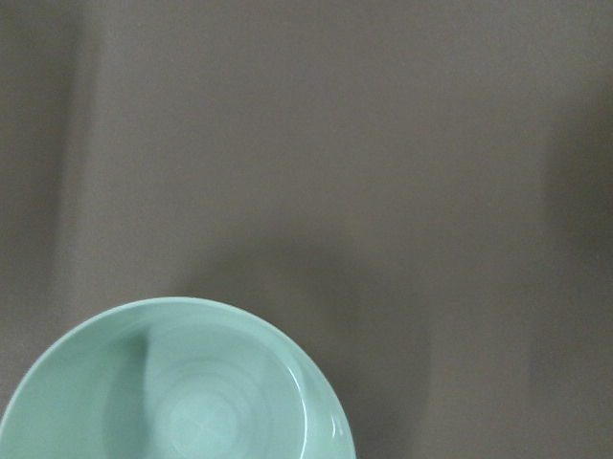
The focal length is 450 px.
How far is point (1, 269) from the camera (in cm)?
18.7
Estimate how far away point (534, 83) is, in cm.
19.1
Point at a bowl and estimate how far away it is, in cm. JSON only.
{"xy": [160, 378], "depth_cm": 18.1}
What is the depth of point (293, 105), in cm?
19.0
